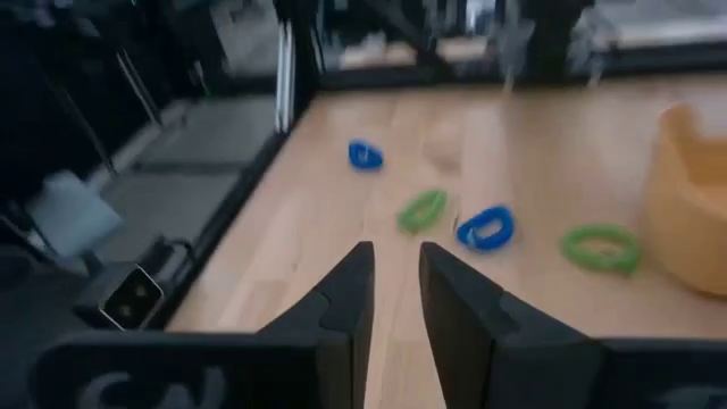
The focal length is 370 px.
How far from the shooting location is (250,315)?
316mm

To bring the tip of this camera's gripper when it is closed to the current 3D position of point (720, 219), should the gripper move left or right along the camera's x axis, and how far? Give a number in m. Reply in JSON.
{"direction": "right", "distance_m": 0.199}

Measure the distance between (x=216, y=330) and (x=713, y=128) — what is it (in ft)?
1.828

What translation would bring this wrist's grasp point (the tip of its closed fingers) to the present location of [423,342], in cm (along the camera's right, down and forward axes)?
(3.5, 8.3, 16.3)

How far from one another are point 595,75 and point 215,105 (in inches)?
25.34

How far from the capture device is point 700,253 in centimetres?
23.6

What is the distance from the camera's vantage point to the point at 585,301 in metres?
0.275

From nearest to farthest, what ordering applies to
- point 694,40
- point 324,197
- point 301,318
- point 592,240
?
point 301,318 < point 592,240 < point 324,197 < point 694,40

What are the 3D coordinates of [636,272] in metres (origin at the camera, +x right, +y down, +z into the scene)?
(0.215, 0.052, 0.285)

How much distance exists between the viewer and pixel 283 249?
0.370 meters

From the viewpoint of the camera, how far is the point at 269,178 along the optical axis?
47.1cm

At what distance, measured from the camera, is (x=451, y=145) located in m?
0.461

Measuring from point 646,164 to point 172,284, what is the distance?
488 mm

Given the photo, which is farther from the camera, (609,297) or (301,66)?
(301,66)

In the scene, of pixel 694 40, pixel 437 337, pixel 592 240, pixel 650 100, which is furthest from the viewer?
pixel 694 40

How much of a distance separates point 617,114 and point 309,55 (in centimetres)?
44.7

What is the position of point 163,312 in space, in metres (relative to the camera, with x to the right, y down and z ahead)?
(-0.176, 0.095, 0.324)

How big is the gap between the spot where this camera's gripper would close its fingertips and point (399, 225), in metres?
0.260

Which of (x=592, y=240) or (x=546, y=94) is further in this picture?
(x=546, y=94)

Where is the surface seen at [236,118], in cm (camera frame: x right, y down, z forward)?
(-21.4, -14.9, 63.0)

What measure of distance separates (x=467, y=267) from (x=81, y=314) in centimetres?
32.5

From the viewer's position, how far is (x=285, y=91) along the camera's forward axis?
21.77 inches

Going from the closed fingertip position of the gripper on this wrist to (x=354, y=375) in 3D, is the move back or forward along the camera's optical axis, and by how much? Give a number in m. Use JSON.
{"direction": "back", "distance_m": 0.044}

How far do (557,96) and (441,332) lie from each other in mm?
527

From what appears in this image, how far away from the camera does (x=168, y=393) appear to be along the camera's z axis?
36mm

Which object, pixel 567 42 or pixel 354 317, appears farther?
pixel 567 42

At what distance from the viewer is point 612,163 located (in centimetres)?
38.6
